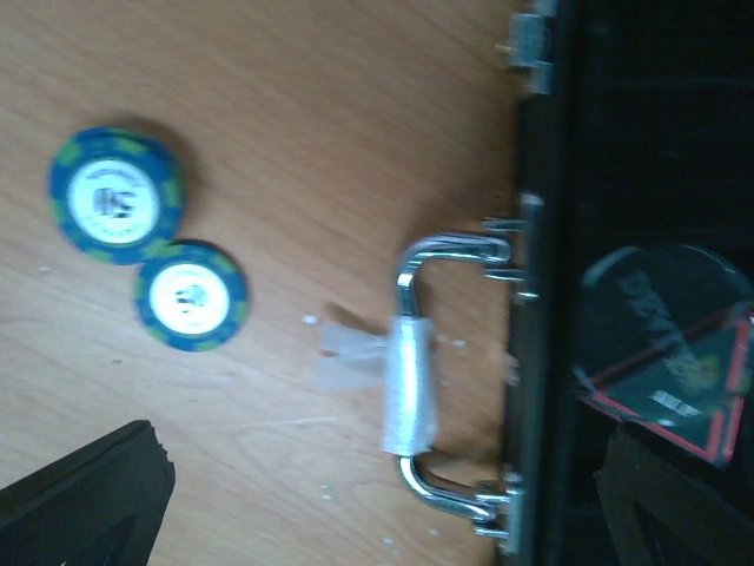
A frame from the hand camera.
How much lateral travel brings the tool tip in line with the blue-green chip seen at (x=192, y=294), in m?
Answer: 0.068 to the left
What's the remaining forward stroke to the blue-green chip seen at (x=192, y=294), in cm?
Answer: 7.3
